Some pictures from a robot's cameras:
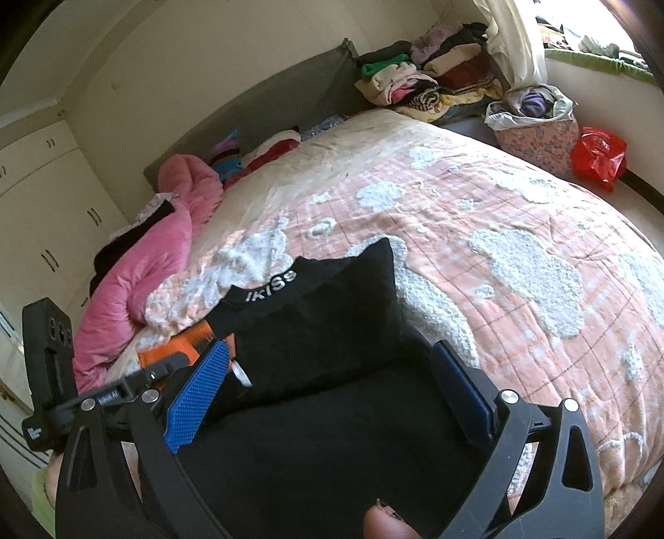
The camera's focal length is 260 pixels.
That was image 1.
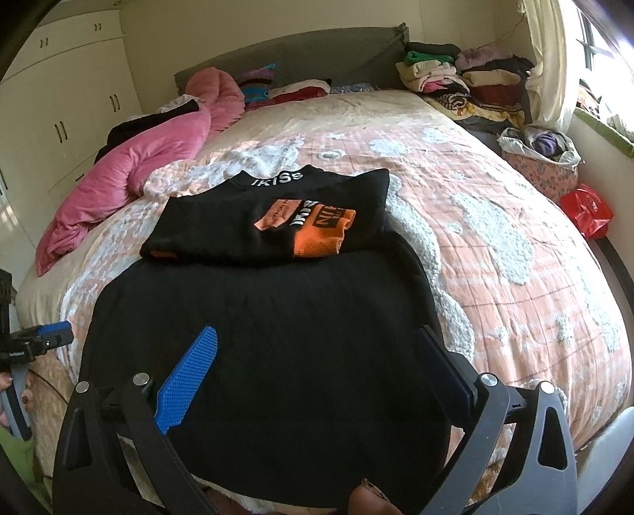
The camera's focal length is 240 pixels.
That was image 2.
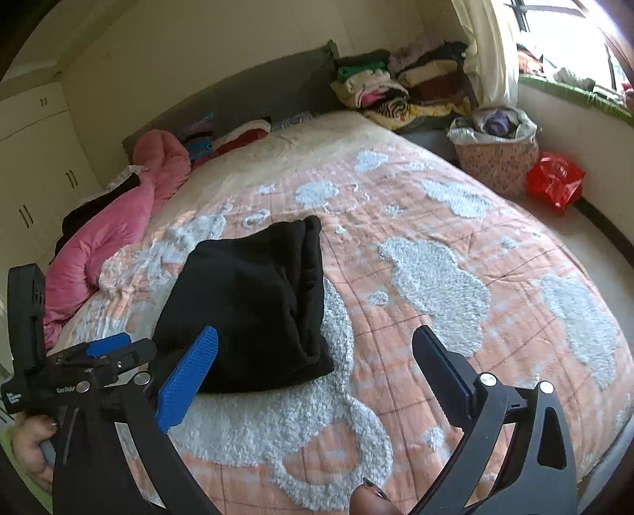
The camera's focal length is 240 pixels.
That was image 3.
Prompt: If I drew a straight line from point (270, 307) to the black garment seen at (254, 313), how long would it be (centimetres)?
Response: 2.0 cm.

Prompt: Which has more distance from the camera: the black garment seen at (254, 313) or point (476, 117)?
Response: Point (476, 117).

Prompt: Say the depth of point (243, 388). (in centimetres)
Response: 19.1 cm.

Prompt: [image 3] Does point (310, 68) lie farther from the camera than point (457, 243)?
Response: Yes.

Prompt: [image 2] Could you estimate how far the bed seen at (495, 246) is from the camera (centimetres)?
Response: 23.3 cm.

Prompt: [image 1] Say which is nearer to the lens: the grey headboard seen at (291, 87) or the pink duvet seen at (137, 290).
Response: The pink duvet.

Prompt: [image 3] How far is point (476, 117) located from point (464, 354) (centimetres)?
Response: 148.6 cm.

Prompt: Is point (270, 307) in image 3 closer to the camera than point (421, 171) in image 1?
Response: Yes.

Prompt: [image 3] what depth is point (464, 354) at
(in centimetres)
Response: 16.7 cm.

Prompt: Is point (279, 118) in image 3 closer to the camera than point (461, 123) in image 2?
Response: No.

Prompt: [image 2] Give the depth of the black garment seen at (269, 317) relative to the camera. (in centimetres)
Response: 21.5 cm.

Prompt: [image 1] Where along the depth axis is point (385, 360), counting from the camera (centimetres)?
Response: 21.6 cm.

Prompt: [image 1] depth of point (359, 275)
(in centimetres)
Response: 30.8 cm.

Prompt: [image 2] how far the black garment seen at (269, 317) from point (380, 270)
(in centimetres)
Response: 11.3 cm.

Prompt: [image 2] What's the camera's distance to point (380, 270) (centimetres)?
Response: 23.0 cm.

